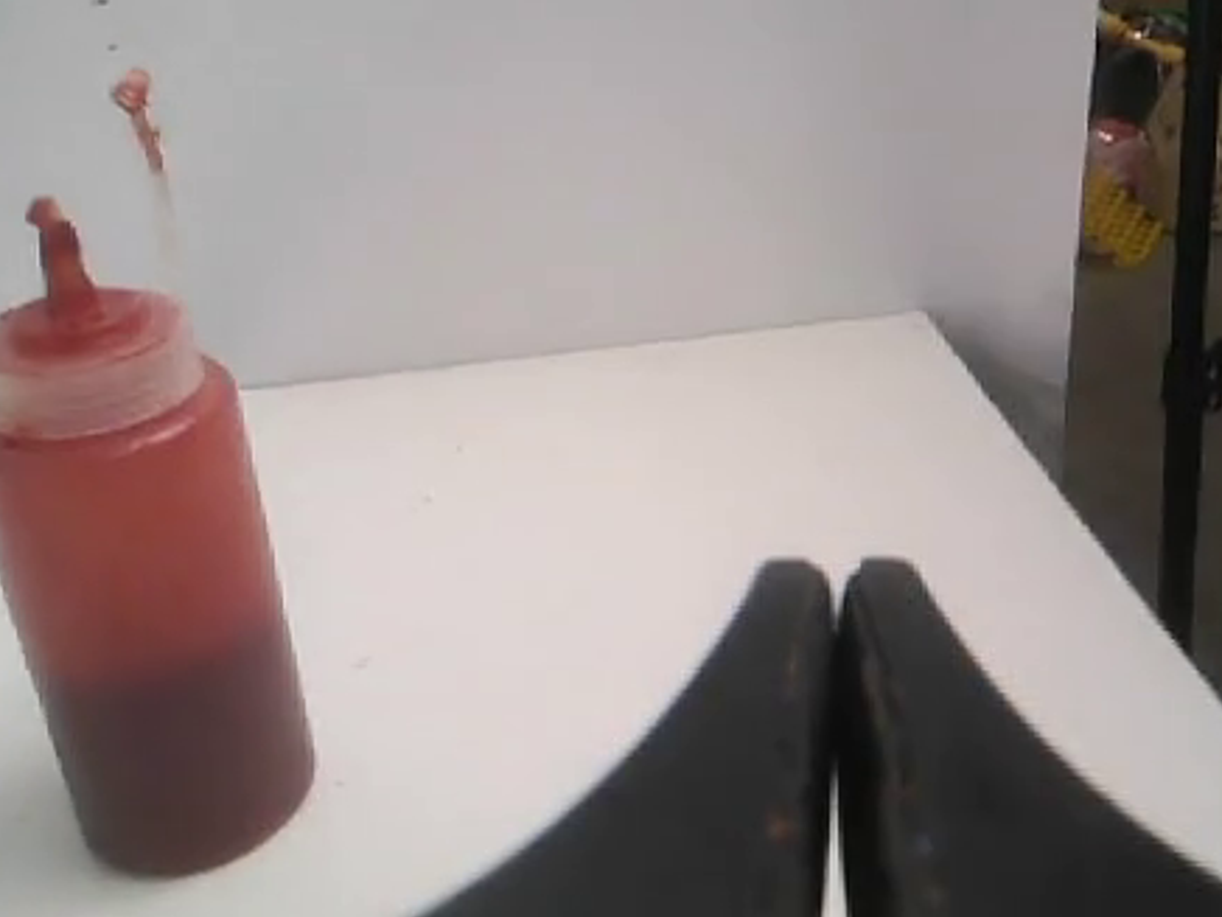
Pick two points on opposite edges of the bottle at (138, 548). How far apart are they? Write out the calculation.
Real size ≈ 20.7 cm
Edge pixels: (31, 211), (236, 858)
Apparent size = sqrt((236 - 31)^2 + (858 - 211)^2) = 679 px
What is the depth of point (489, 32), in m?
0.653
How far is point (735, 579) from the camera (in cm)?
56.5
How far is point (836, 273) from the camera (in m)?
0.764
